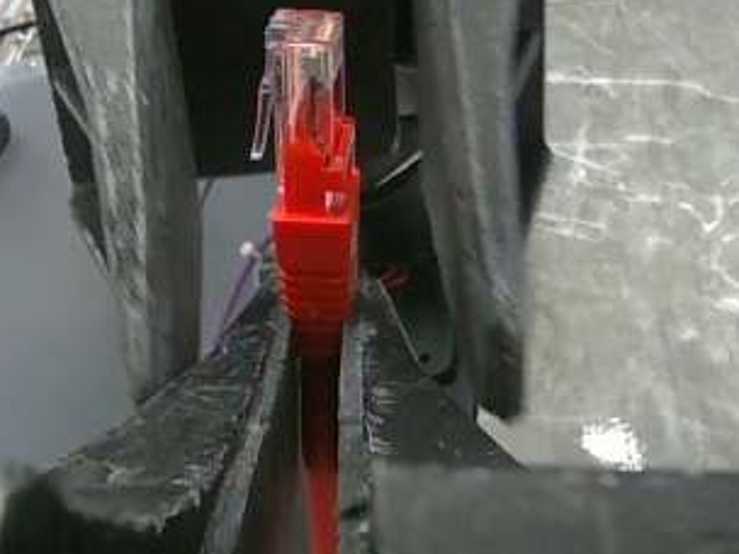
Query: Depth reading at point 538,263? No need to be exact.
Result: 21 inches
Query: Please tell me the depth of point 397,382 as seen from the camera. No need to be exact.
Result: 4 inches
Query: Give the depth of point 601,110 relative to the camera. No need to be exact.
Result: 22 inches
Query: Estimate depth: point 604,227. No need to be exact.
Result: 20 inches
